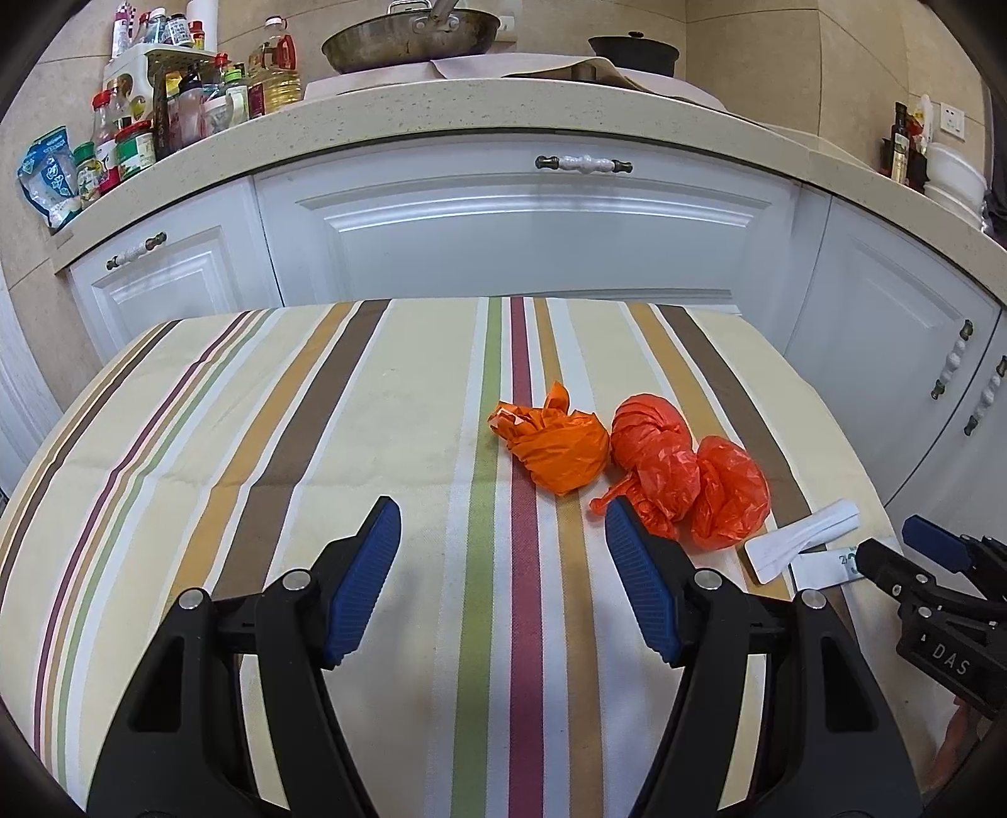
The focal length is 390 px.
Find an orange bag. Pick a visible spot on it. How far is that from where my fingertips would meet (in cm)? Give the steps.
Where the fingertips would meet: pixel (504, 508), depth ≈ 13.1 cm
Orange bag: pixel (564, 450), depth ≈ 16.9 cm
Forward = object depth - fingertip depth = 16.9 - 13.1 = 3.8 cm
Right of the fingertips ≈ 2.7 cm
Down from the fingertips ≈ -1.6 cm
Straight-line distance = √(forward² + right² + down²) = √(3.8² + 2.7² + (-1.6)²) = 4.9 cm
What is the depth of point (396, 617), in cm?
13.9
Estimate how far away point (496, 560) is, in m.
0.160
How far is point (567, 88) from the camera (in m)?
0.312
